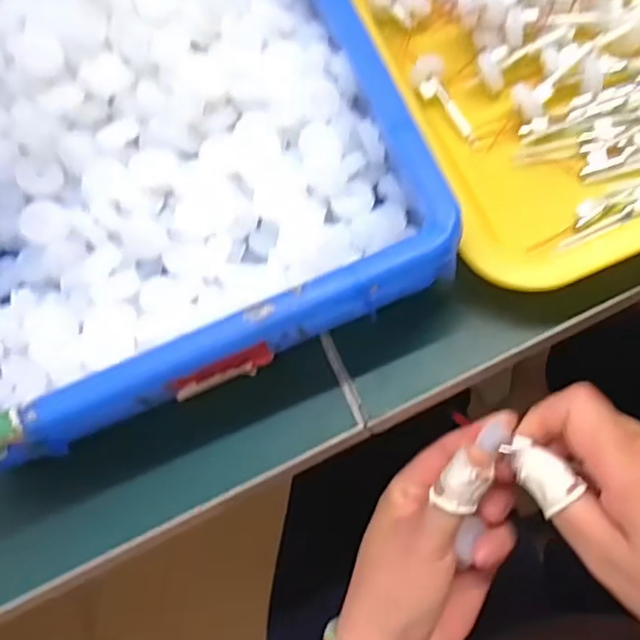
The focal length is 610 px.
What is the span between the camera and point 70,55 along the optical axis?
13.10 inches

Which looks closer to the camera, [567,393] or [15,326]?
[567,393]

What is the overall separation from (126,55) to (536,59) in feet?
0.681

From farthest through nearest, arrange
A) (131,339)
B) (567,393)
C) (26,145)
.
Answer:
(26,145) > (131,339) > (567,393)

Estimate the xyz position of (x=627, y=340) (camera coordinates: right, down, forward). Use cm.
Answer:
(29.1, 1.8, 52.8)

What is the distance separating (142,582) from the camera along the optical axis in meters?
0.994

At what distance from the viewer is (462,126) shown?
31.4 centimetres

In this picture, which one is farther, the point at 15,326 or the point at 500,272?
the point at 15,326

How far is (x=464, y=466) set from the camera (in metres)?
0.274

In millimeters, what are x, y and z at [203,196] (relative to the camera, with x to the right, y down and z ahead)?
(-51, -60, 312)

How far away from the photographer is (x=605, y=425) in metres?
0.250

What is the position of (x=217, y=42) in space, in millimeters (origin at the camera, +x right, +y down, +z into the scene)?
(-45, -137, 318)

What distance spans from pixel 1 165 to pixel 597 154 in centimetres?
29.6

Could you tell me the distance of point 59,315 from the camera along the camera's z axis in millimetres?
307

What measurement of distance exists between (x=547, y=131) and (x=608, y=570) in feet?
0.707

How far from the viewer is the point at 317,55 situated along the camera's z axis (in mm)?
307

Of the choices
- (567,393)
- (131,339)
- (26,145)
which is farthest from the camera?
(26,145)

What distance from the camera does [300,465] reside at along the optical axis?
0.287 m

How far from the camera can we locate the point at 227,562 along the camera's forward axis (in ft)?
3.340

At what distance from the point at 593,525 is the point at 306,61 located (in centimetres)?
25.5

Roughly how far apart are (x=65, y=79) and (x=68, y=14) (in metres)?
0.030

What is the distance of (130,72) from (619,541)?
1.045ft

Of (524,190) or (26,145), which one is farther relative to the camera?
(26,145)
